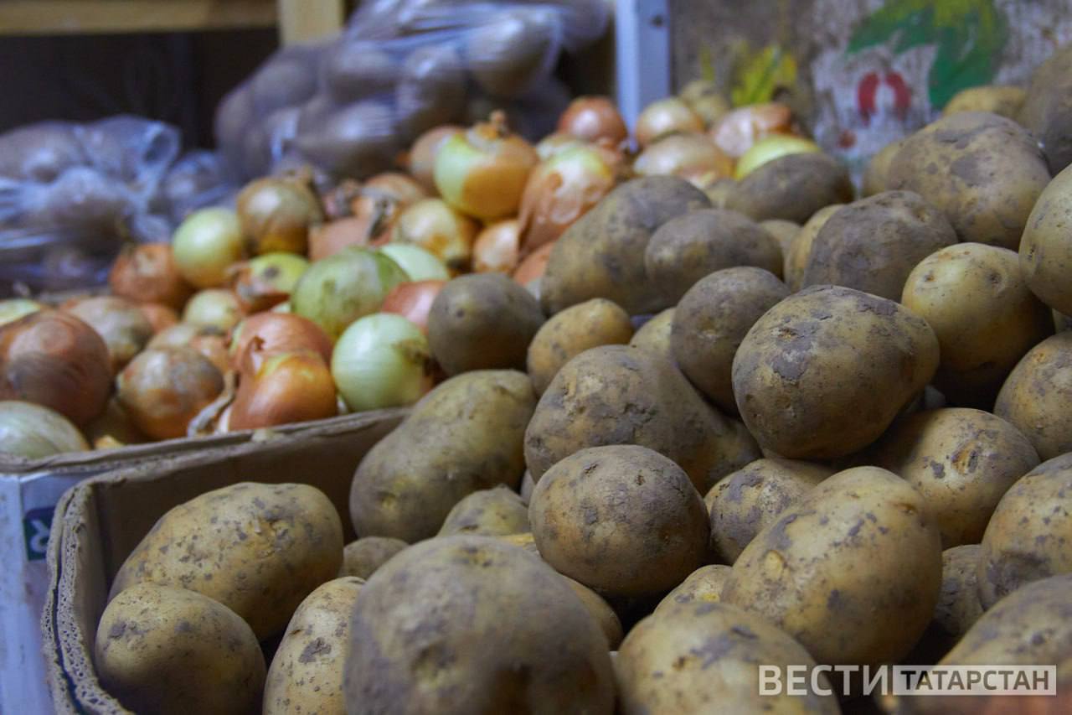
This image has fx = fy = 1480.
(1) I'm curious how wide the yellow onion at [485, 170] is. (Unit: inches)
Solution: 2.5 inches.
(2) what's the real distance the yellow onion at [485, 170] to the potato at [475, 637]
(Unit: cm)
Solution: 52.8 centimetres.
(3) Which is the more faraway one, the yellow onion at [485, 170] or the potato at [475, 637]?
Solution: The yellow onion.
